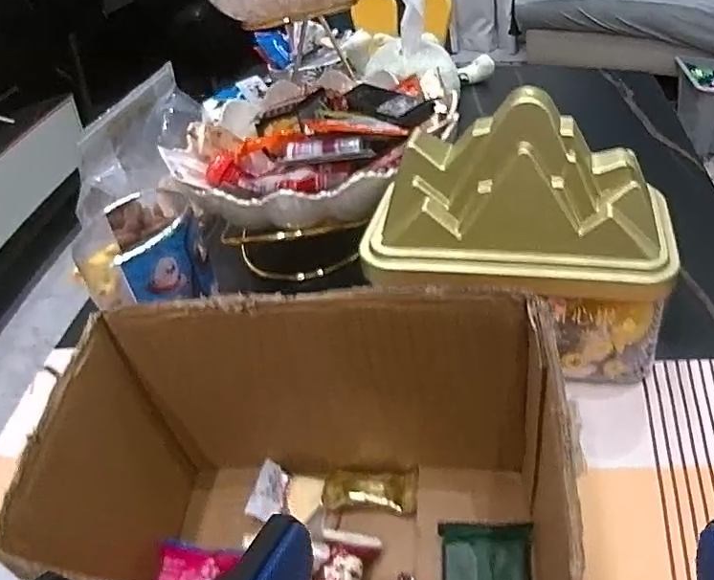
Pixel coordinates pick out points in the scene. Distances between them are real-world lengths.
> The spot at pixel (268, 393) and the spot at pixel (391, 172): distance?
22.4 cm
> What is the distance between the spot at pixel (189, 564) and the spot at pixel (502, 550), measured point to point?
17.6 cm
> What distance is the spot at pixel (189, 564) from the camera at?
29.8 cm
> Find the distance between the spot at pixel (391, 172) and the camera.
47.1 cm
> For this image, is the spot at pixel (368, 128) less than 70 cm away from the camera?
yes
